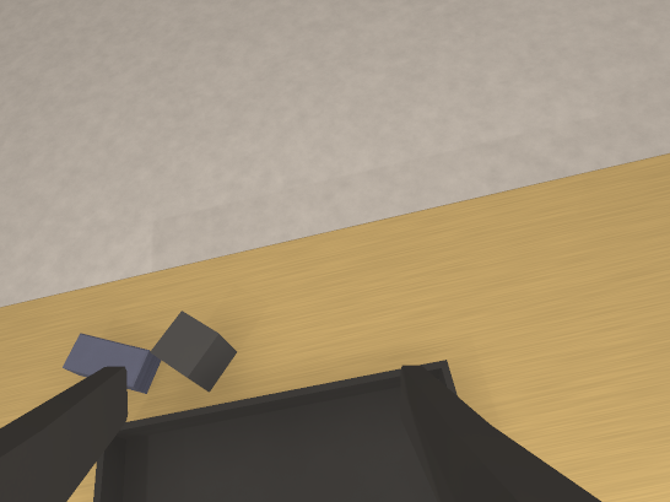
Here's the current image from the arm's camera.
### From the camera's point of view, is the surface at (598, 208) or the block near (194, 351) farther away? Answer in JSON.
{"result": "surface at (598, 208)"}

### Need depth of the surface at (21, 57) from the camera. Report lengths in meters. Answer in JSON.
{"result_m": 2.164}

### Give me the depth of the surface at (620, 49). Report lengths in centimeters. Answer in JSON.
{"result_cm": 167.4}

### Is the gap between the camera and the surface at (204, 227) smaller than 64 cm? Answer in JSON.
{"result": false}

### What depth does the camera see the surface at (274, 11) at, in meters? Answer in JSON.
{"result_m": 2.063}

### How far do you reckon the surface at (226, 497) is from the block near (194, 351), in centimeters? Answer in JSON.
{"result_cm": 9.6}

